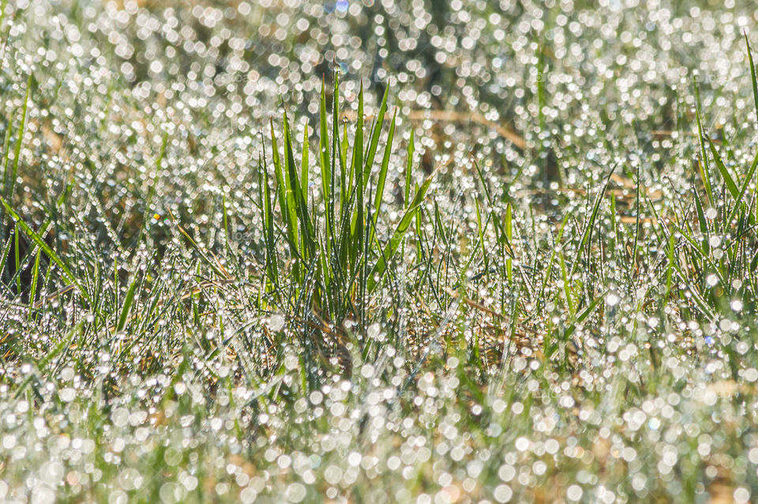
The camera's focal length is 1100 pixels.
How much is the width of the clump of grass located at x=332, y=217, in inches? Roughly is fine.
3 in.
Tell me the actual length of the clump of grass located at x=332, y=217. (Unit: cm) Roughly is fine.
12 cm.
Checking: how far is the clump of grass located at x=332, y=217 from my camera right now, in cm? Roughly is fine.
54 cm.
